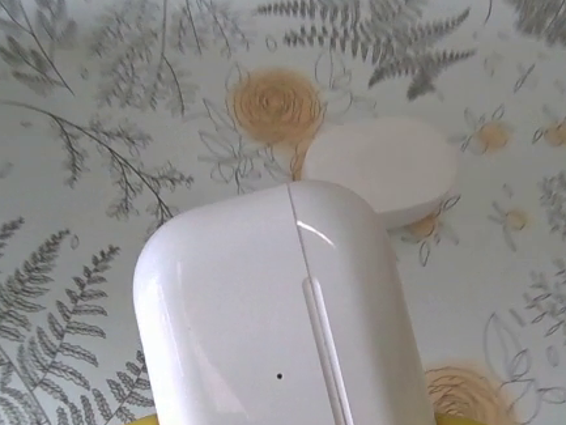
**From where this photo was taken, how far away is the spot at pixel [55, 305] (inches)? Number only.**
7.1

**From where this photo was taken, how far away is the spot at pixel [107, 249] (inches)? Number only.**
7.5

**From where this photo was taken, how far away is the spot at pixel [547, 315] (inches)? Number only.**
7.7

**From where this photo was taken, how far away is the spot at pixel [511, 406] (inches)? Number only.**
7.0

